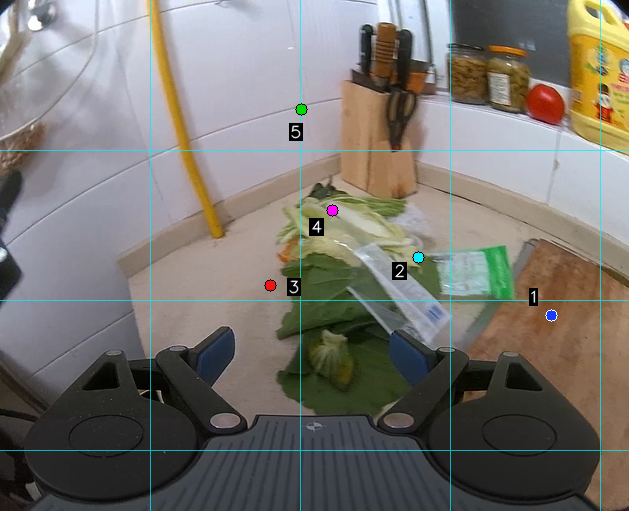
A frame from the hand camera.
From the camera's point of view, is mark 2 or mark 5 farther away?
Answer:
That's mark 5.
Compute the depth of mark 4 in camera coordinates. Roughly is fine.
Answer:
Mark 4 sits about 12 inches away.
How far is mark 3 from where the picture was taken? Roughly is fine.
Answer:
It's 15 inches away.
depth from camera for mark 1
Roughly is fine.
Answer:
Close to 9 inches.
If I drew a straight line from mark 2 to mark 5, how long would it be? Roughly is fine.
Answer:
Roughly 16 inches.
